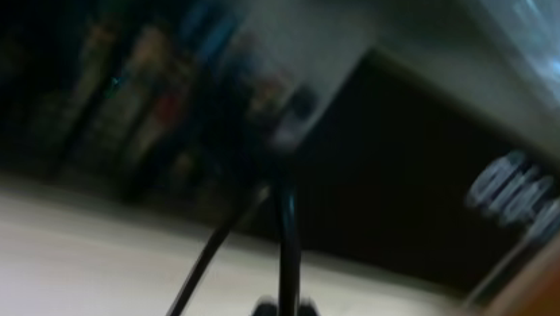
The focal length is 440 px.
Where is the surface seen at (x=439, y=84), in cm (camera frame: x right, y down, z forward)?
(21.5, -9.9, 58.7)

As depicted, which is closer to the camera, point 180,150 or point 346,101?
point 180,150

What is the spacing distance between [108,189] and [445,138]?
1.550 feet

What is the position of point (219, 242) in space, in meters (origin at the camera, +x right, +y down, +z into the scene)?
(-0.079, 0.111, 0.578)

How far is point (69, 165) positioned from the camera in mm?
455

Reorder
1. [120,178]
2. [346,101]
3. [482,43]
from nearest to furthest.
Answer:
1. [120,178]
2. [346,101]
3. [482,43]

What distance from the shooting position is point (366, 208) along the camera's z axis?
0.669 m

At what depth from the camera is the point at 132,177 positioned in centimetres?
48.9

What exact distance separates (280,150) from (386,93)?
155 millimetres

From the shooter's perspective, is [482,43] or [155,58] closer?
[155,58]

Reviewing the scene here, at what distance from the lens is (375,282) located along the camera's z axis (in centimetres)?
79.1

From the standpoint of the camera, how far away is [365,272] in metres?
0.763

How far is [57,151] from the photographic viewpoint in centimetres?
44.4

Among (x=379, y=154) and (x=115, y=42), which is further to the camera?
(x=379, y=154)

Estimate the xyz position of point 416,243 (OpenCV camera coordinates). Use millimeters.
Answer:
(247, 155, 782)

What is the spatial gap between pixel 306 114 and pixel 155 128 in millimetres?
176

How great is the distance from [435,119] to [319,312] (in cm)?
33.7

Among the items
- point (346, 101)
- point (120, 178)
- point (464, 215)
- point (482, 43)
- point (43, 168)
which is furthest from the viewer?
point (464, 215)

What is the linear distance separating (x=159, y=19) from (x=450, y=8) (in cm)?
34.1

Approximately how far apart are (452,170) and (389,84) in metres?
0.237

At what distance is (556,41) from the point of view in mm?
639

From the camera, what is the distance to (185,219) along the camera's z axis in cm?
54.5

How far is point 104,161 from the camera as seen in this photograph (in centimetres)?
46.7
